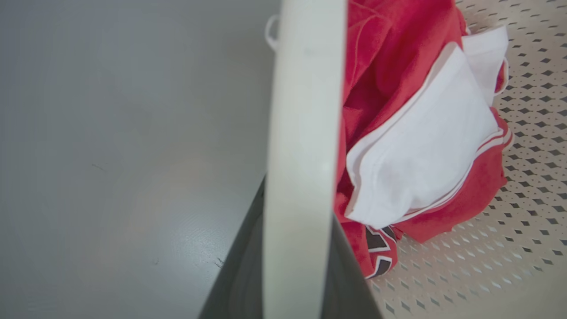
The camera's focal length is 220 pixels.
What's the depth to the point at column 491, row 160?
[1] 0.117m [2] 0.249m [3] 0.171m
[3] 0.171m

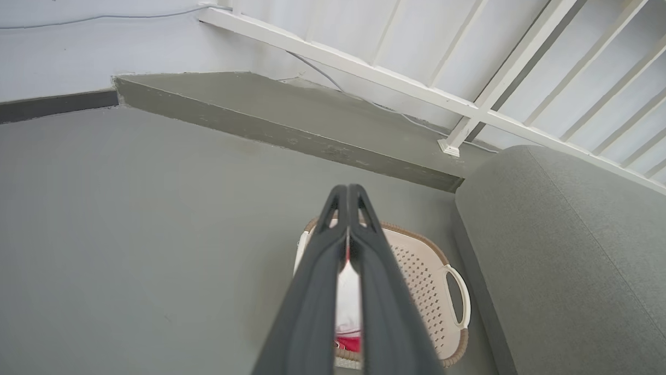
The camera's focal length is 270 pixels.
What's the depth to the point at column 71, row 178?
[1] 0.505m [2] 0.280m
[1] 0.505m

